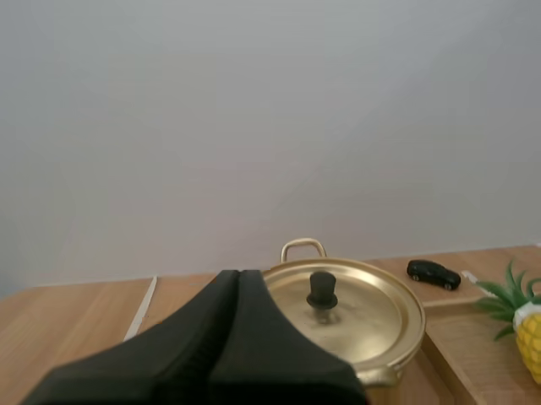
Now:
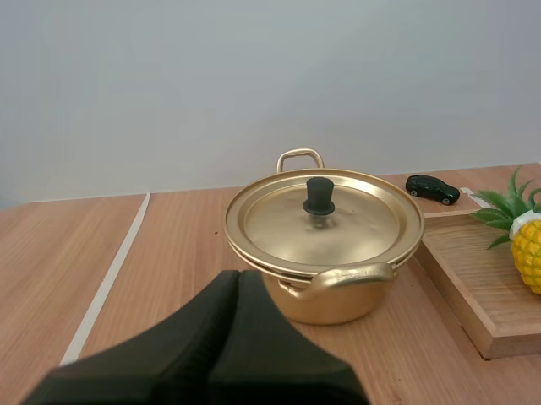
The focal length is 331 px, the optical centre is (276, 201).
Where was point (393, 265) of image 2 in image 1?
[396, 366]
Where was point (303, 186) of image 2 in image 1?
[307, 277]
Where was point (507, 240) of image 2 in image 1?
[512, 331]
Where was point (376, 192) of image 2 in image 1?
[378, 284]
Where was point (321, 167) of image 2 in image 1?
[324, 256]
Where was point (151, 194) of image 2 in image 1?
[158, 278]
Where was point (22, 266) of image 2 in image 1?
[24, 357]
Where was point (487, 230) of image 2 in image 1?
[491, 320]
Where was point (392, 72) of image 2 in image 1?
[386, 165]
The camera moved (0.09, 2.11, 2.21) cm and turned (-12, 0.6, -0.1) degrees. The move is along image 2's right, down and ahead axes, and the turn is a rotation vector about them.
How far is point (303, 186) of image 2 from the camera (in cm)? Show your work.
Match in image 1: (307, 277)
Lens distortion: small
With the camera's turn undone = (307, 277) rotated by (12, -0.6, 0.1) degrees = (303, 206)
Shift in y = 206 - 186 = 20 px
Pixels from centre = 206 - 201 = 5 px
Depth = (focal length * move down - pixels from centre * move ahead) / shift = (331 * 2.11 - 5 * 2.21) / 20 = (698.41 - 11.05) / 20 = 687.36 / 20 = 34.4 cm
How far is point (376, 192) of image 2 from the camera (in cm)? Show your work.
Match in image 1: (378, 284)
Lens distortion: small
With the camera's turn undone = (378, 284) rotated by (12, -0.6, 0.1) degrees = (371, 213)
Shift in y = 213 - 192 = 21 px
Pixels from centre = 213 - 201 = 12 px
Depth = (focal length * move down - pixels from centre * move ahead) / shift = (331 * 2.11 - 12 * 2.21) / 21 = (698.41 - 26.52) / 21 = 671.89 / 21 = 32.0 cm
